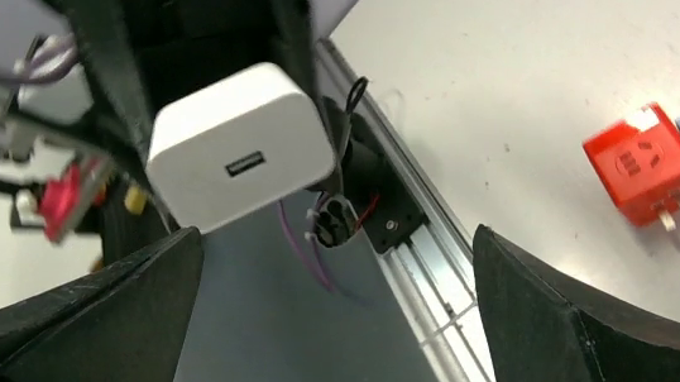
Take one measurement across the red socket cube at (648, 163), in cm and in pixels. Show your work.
Actual size: about 7.5 cm
Opposite edges: (623, 120), (675, 210)
Size in the image = sqrt((675 - 623)^2 + (210 - 120)^2) = 104 px
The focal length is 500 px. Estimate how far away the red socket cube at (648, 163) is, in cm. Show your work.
Depth = focal length * actual size / size in the image = 500 * 7.5 / 104 = 36.1 cm
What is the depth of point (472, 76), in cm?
55.5
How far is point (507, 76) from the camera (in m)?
0.521
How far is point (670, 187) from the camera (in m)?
0.337
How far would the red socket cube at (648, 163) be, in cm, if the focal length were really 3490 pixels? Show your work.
Depth = focal length * actual size / size in the image = 3490 * 7.5 / 104 = 251.7 cm
